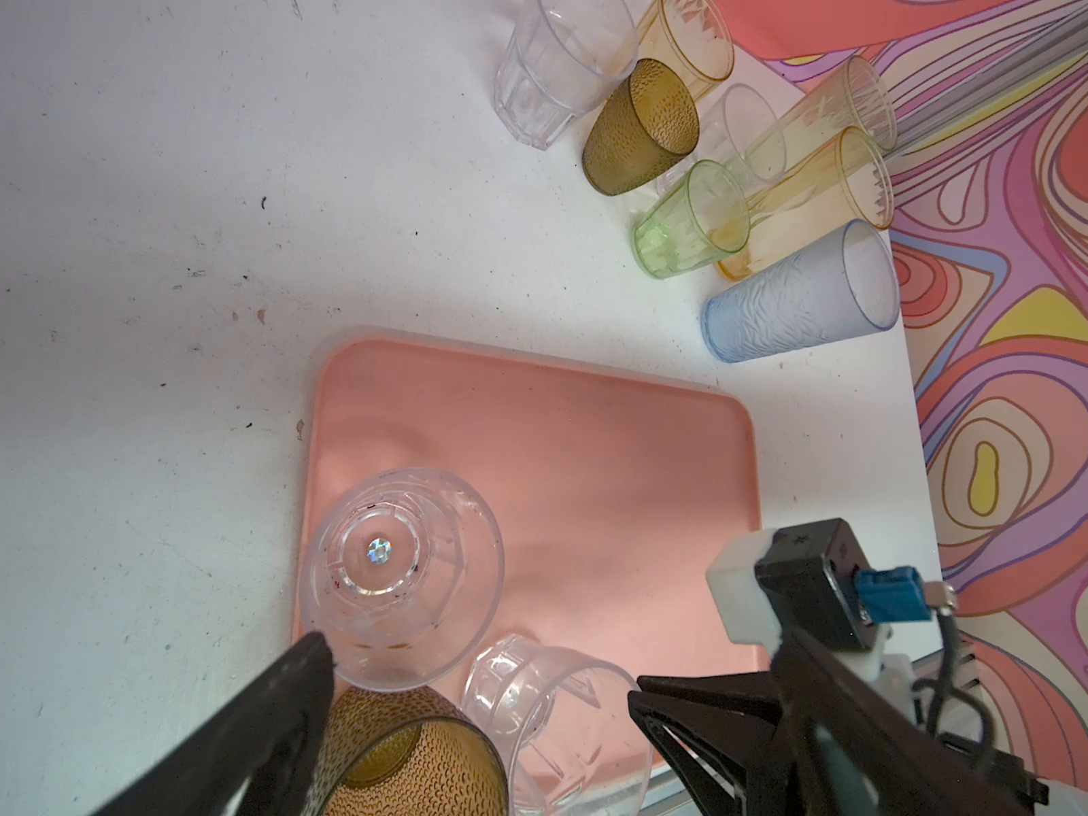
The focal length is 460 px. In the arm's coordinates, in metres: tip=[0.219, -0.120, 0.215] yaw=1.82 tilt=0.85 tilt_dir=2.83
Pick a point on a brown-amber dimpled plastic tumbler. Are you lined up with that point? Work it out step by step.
Brown-amber dimpled plastic tumbler: at (647, 126)
Spot straight below the gripper: (366, 567)
Offset right in the image ≈ 0.173 m
Offset up in the image ≈ 0.306 m
Image right, in the arm's axes = (cos(yaw), sin(yaw)) = (cos(1.82), sin(1.82)) = (-0.247, 0.969)
Image up, in the arm's axes = (-sin(yaw), cos(yaw)) = (-0.969, -0.247)
Move = offset right × image right + offset up × image up = 0.173 × (-0.247, 0.969) + 0.306 × (-0.969, -0.247) = (-0.339, 0.092) m
New position = tip + move = (0.219, -0.120) + (-0.339, 0.092) = (-0.120, -0.028) m
Distance to move = √((-0.339)² + 0.092²) = 0.351 m
Lined up (within 0.02 m)? 0.351 ≥ 0.02, so no
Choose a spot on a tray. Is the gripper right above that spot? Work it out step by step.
Tray: at (610, 466)
Spot straight below the gripper: (366, 567)
Offset right in the image ≈ 0.178 m
Offset up in the image ≈ 0.062 m
Image right, in the arm's axes = (cos(yaw), sin(yaw)) = (cos(1.82), sin(1.82)) = (-0.247, 0.969)
Image up, in the arm's axes = (-sin(yaw), cos(yaw)) = (-0.969, -0.247)
Move = offset right × image right + offset up × image up = 0.178 × (-0.247, 0.969) + 0.062 × (-0.969, -0.247) = (-0.104, 0.157) m
New position = tip + move = (0.219, -0.120) + (-0.104, 0.157) = (0.115, 0.037) m
Distance to move = √((-0.104)² + 0.157²) = 0.188 m
Lined up (within 0.02 m)? 0.188 ≥ 0.02, so no
